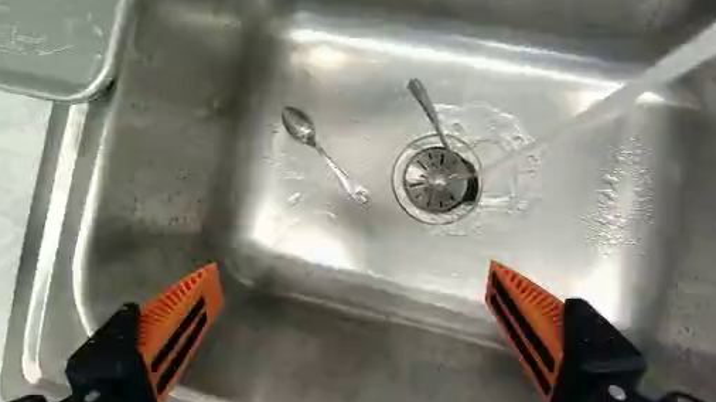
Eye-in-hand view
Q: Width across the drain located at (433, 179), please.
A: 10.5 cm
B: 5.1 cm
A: A
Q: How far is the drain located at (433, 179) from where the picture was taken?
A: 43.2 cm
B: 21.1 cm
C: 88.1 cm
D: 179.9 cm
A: A
